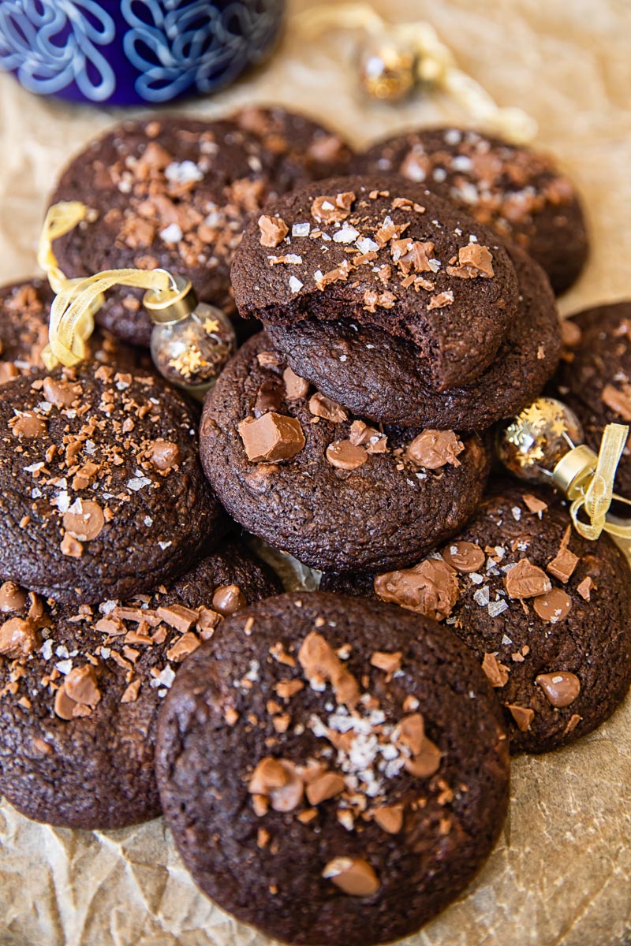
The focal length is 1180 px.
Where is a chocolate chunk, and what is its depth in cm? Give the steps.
Location: (421, 588)
Endpoints: (375, 585), (459, 591)
Size in pixels = √((459 - 375)² + (591 - 585)²) = 84 px
Real size ≈ 2.1 cm
Distance from the camera = focal length · real size / size in pixels = 1180 · 2.1 / 84 = 29.5 cm
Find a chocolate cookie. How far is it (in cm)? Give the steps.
Location: (179, 199)
Endpoints: (62, 268), (318, 126)
Size in pixels = √((318 - 62)² + (268 - 126)²) = 293 px
Real size ≈ 8.3 cm
Distance from the camera = focal length · real size / size in pixels = 1180 · 8.3 / 293 = 33.4 cm
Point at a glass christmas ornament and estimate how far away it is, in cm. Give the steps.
Location: (188, 337)
Endpoints: (170, 277), (208, 389)
Size in pixels = √((208 - 170)² + (389 - 277)²) = 118 px
Real size ≈ 3.1 cm
Distance from the camera = focal length · real size / size in pixels = 1180 · 3.1 / 118 = 31.0 cm
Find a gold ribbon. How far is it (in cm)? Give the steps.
Location: (80, 289)
Endpoints: (76, 363), (82, 204)
Size in pixels = √((82 - 76)² + (363 - 204)²) = 159 px
Real size ≈ 4.1 cm
Distance from the camera = focal length · real size / size in pixels = 1180 · 4.1 / 159 = 30.4 cm
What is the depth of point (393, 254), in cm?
28.1
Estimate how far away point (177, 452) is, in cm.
29.6
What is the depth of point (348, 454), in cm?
28.6
